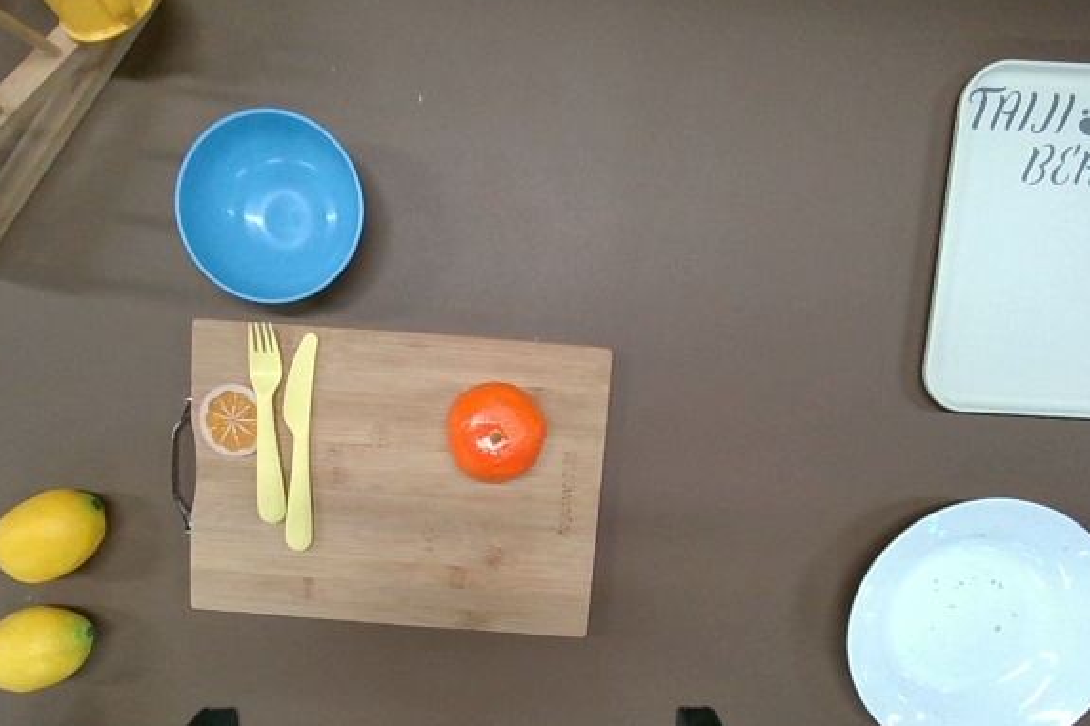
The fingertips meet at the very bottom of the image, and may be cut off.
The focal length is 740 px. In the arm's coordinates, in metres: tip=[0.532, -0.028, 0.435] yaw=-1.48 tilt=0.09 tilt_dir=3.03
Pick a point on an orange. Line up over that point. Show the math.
Orange: pixel (494, 422)
Spot straight below the gripper: (502, 439)
Gap right in the image ≈ -0.006 m
Gap up in the image ≈ 0.013 m
Image right, in the arm's axes = (cos(yaw), sin(yaw)) = (cos(-1.48), sin(-1.48)) = (0.091, -0.996)
Image up, in the arm's axes = (-sin(yaw), cos(yaw)) = (0.996, 0.091)
Move = gap right × image right + gap up × image up = -0.006 × (0.091, -0.996) + 0.013 × (0.996, 0.091) = (0.012, 0.007) m
New position = tip + move = (0.532, -0.028) + (0.012, 0.007) = (0.544, -0.021) m
Distance to move = √(0.012² + 0.007²) = 0.014 m
Lined up to begin with (within 0.02 m)? 0.014 < 0.02, so yes
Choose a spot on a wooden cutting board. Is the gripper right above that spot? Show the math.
Wooden cutting board: pixel (422, 545)
Spot straight below the gripper: (502, 439)
Gap right in the image ≈ -0.070 m
Gap up in the image ≈ -0.095 m
Image right, in the arm's axes = (cos(yaw), sin(yaw)) = (cos(-1.48), sin(-1.48)) = (0.091, -0.996)
Image up, in the arm's axes = (-sin(yaw), cos(yaw)) = (0.996, 0.091)
Move = gap right × image right + gap up × image up = -0.070 × (0.091, -0.996) + (-0.095) × (0.996, 0.091) = (-0.101, 0.061) m
New position = tip + move = (0.532, -0.028) + (-0.101, 0.061) = (0.431, 0.033) m
Distance to move = √((-0.101)² + 0.061²) = 0.118 m
Lined up (within 0.02 m)? 0.118 ≥ 0.02, so no
